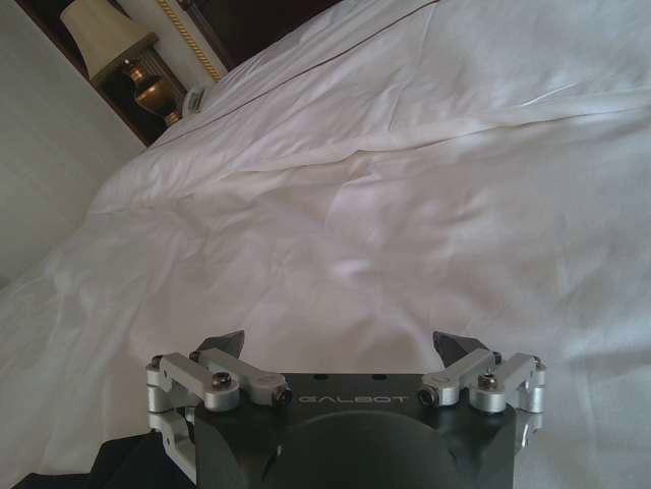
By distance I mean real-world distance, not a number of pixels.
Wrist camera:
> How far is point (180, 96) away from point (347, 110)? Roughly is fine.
219 cm.
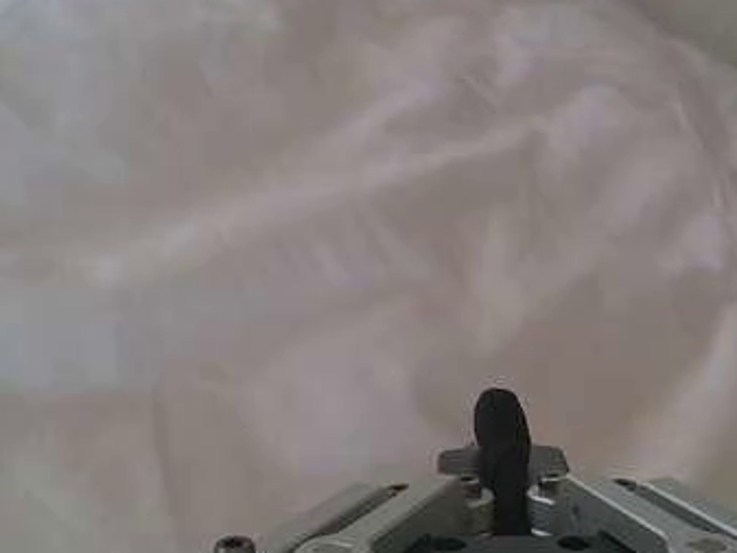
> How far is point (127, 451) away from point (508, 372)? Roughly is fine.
18 cm.
